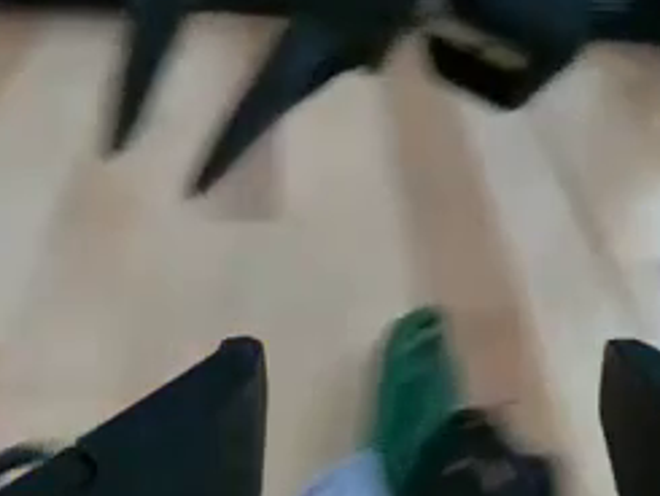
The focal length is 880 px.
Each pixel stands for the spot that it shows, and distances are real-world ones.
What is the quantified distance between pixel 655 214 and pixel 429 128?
0.380ft

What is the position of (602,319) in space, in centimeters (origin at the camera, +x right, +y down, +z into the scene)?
(10.0, 2.6, 31.6)

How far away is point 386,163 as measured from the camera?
398mm

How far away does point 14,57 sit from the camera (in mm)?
458

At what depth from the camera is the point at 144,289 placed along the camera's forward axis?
31.2cm

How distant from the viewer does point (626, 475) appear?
97mm

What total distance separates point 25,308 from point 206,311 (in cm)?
6.0

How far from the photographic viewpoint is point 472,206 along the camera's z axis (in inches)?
14.68

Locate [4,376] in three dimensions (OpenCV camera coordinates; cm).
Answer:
(-10.0, 3.9, 27.2)

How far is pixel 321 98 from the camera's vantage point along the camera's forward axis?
1.474 ft

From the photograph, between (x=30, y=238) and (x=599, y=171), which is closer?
(x=30, y=238)

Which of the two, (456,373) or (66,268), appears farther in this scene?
(66,268)

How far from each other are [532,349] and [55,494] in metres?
0.25

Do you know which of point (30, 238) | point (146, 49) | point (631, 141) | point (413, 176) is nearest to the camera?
point (146, 49)

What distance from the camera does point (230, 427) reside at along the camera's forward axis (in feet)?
0.28

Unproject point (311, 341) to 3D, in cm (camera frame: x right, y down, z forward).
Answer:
(-0.6, 3.1, 29.5)

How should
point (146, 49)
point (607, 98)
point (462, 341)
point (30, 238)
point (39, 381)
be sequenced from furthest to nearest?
point (607, 98) → point (30, 238) → point (462, 341) → point (39, 381) → point (146, 49)

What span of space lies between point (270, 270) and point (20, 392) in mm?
99

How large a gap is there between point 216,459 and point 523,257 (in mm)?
277

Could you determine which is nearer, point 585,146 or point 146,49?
point 146,49

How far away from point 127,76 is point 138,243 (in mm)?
101

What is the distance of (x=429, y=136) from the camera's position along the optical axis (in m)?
0.42

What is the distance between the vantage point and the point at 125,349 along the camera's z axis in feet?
0.94
